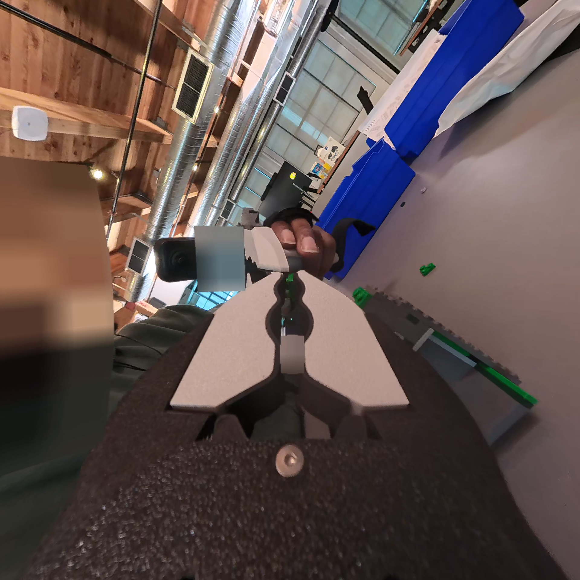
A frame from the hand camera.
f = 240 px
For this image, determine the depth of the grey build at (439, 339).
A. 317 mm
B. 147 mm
B

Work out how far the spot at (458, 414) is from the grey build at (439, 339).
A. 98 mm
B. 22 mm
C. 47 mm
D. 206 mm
A

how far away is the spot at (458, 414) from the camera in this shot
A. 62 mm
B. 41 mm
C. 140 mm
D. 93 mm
A

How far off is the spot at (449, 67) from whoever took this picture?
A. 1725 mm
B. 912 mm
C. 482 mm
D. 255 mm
C

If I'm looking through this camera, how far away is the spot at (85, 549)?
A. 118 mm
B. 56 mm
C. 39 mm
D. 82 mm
C

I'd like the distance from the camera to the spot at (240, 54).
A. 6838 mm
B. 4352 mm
B

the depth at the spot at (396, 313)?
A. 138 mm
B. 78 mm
A

